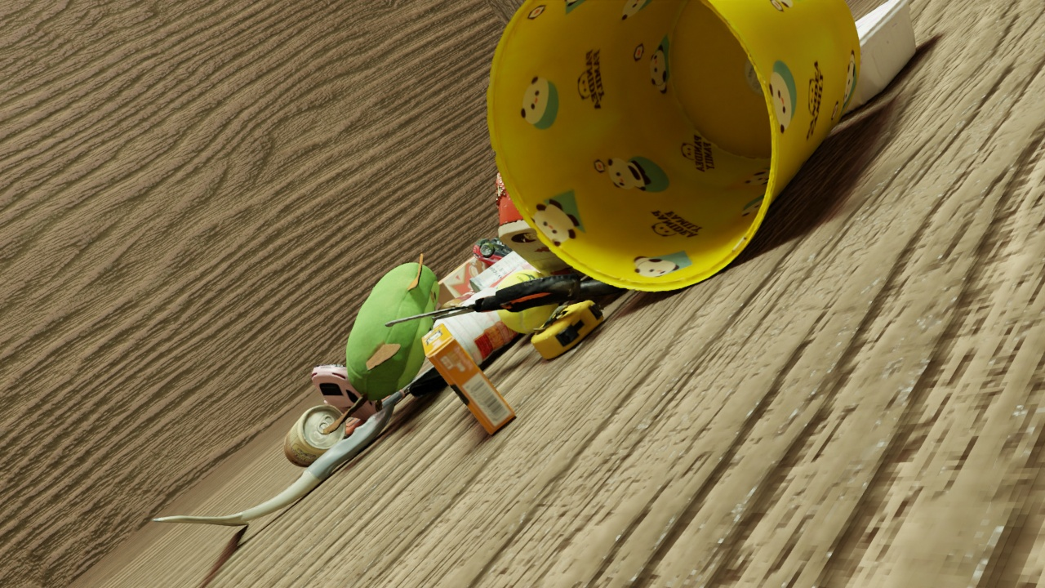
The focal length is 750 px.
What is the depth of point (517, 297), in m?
0.666
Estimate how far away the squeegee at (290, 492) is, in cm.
84.1
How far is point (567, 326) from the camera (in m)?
0.619
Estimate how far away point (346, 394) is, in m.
0.910
